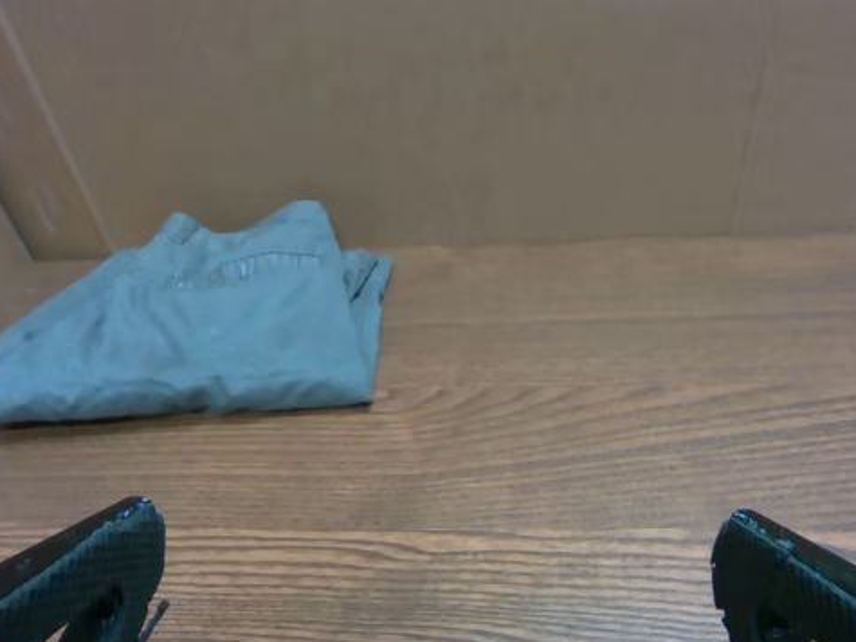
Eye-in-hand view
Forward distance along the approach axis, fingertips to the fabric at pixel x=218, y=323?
Approx. 322 millimeters

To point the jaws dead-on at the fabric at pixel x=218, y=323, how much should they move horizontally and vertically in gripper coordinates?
168 millimeters to the left, 118 millimeters down

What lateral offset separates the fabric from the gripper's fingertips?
168 millimeters to the left

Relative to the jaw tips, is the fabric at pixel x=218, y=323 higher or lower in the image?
Higher

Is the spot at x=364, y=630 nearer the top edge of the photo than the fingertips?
No

